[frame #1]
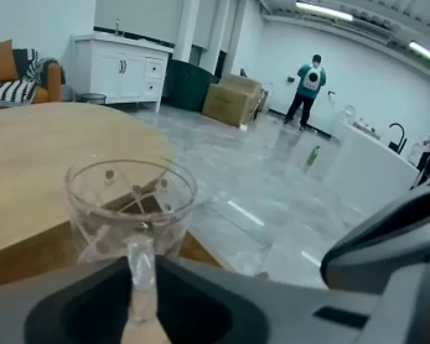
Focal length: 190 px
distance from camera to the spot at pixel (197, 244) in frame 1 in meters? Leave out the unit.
0.29

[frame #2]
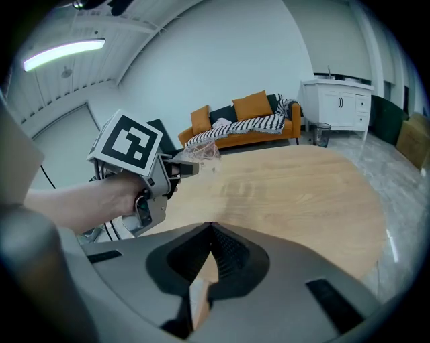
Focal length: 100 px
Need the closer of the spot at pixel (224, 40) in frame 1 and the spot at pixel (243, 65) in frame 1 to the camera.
spot at pixel (224, 40) in frame 1

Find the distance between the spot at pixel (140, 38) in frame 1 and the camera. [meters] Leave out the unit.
2.15

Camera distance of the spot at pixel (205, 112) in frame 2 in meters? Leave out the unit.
1.63

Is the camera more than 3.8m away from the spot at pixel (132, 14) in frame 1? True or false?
False

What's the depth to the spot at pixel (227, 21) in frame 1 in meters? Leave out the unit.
3.71

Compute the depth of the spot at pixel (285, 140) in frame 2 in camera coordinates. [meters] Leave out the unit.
1.27

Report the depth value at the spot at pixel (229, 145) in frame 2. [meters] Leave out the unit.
1.34

